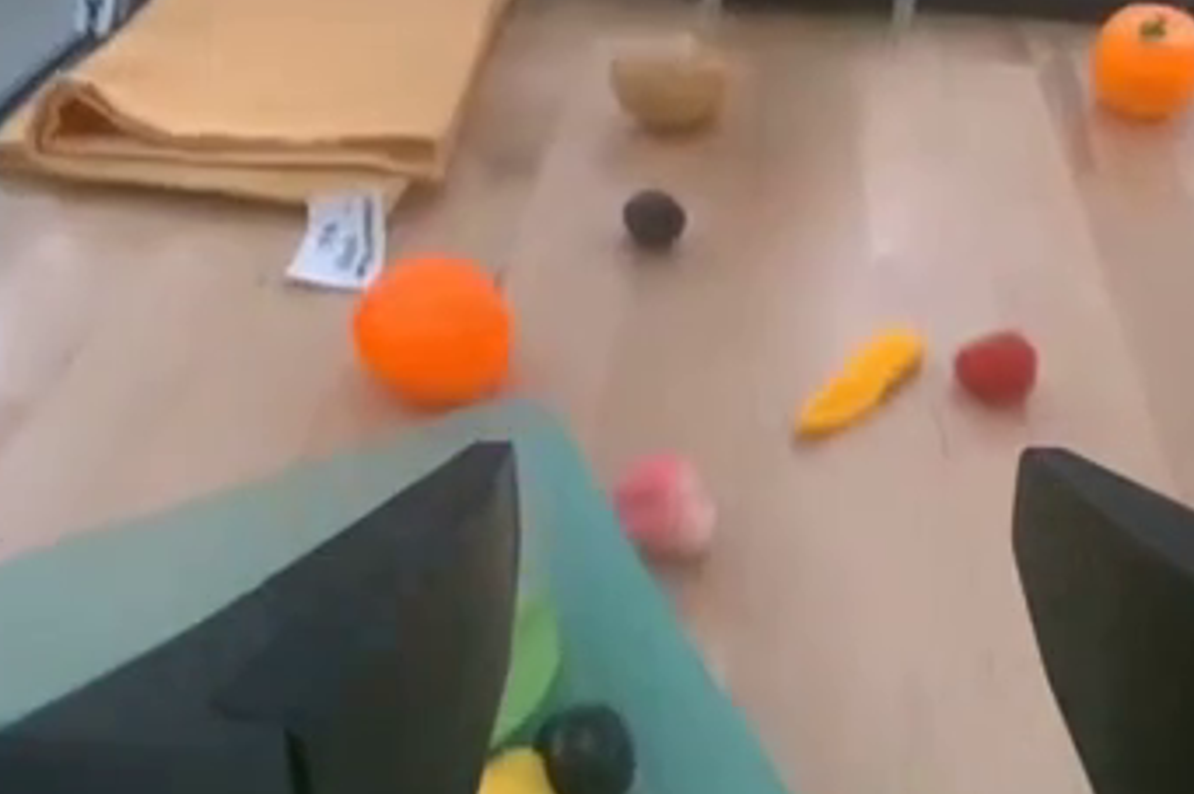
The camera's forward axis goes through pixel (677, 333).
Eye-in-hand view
Prompt: How many inches is the yellow banana from the camera along each axis? The axes are x forward, y left, z up; give signed x, y, z.
Response: (15.5, -2.9, -0.6)

